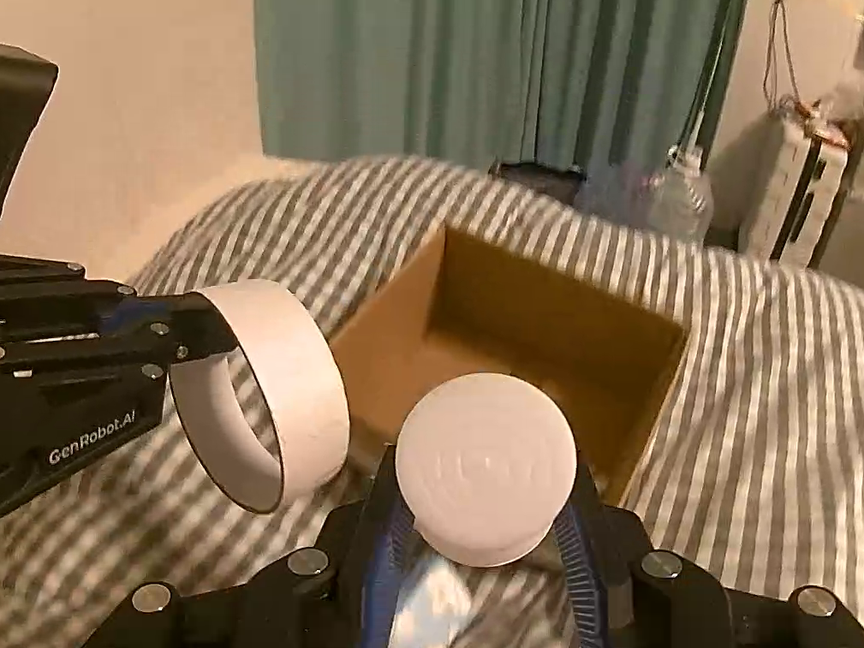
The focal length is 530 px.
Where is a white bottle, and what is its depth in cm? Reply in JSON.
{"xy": [485, 463], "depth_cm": 9.0}
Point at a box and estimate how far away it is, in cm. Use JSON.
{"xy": [554, 326], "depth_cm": 46.0}
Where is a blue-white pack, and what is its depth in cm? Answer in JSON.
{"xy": [430, 613], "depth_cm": 29.3}
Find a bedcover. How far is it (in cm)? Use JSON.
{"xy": [828, 437], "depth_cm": 36.2}
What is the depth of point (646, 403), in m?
0.436
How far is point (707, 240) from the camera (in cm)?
212.8
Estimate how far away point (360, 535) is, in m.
0.080
